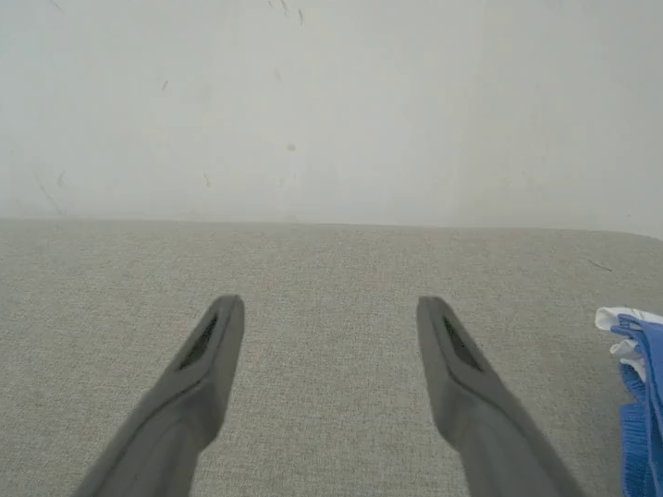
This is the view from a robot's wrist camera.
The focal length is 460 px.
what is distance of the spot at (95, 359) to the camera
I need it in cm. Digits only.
30.7
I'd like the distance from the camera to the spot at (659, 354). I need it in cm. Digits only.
22.0
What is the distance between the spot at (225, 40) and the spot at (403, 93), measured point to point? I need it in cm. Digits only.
21.5
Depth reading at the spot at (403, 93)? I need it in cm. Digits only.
54.4
